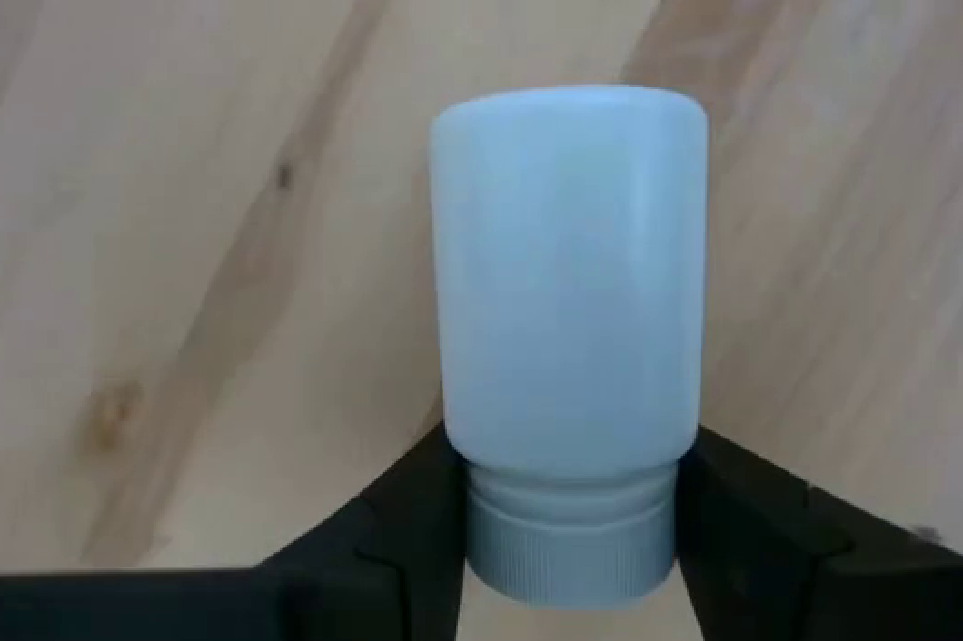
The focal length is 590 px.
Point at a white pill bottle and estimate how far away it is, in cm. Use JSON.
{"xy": [567, 166], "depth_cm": 7.2}
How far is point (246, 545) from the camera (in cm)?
11.0
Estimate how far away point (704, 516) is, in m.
0.083
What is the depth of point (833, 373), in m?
0.115
